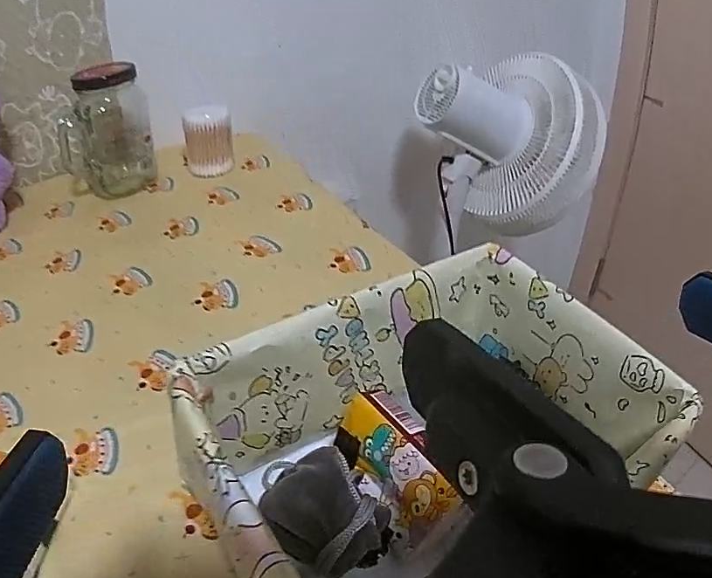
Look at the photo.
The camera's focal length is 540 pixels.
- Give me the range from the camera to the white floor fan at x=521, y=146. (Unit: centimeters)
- 73.4 centimeters.
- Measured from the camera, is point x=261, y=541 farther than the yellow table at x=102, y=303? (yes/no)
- No.
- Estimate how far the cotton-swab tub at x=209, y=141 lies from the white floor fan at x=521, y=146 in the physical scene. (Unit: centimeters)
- 43.8 centimeters.
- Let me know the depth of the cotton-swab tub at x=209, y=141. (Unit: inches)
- 22.5 inches.
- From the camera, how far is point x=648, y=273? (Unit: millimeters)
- 1164 millimeters.
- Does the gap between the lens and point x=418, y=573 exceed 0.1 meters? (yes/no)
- Yes.
